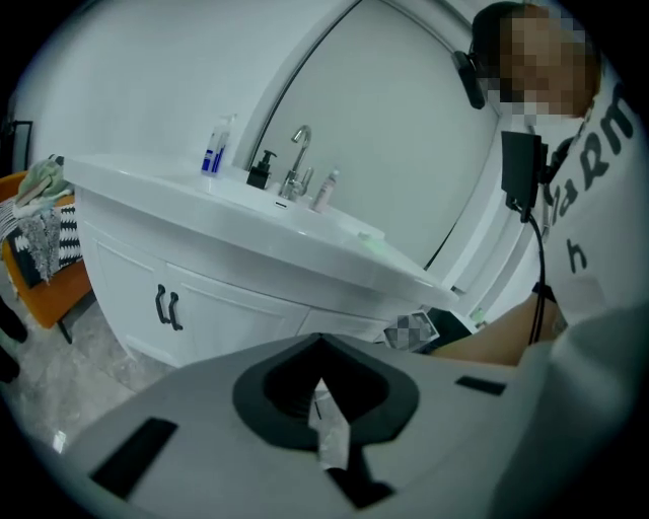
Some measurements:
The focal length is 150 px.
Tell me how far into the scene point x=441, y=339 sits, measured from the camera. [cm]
That's 69.6 cm.
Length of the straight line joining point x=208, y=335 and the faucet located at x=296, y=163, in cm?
My estimate is 61.3 cm.
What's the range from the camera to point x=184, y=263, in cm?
Depth: 20.9 cm.
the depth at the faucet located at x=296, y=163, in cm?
Looks like 51.4 cm.
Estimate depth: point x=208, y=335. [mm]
Roughly 299 mm.
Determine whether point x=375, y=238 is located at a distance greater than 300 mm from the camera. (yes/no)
Yes
